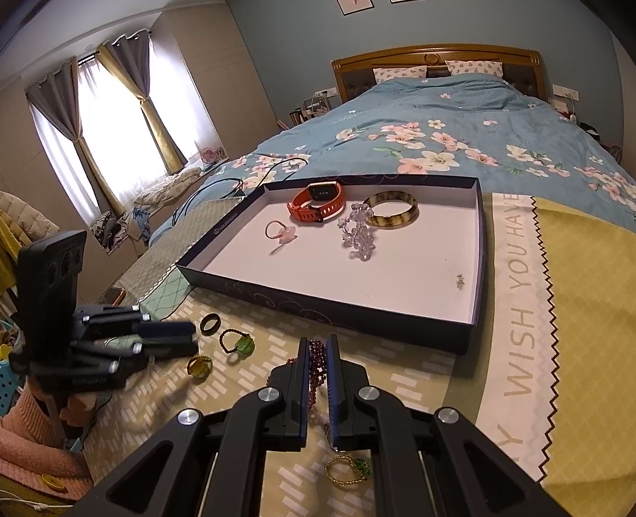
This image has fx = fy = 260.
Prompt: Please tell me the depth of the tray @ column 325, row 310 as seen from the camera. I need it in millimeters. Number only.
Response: 171

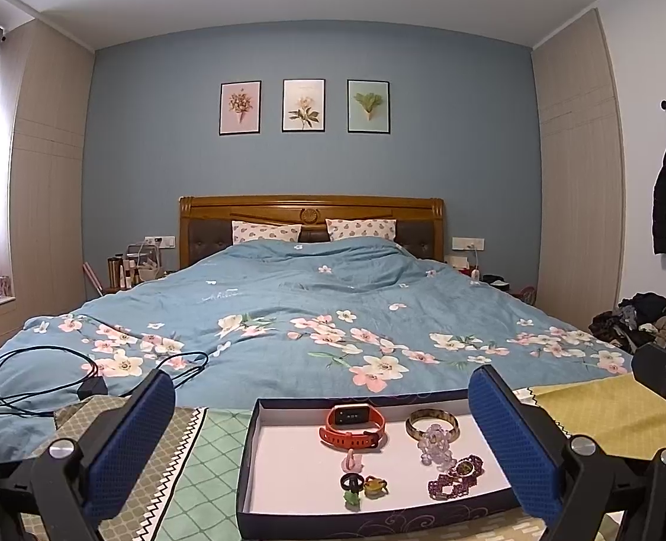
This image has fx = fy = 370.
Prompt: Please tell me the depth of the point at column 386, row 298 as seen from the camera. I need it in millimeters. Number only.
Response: 1423

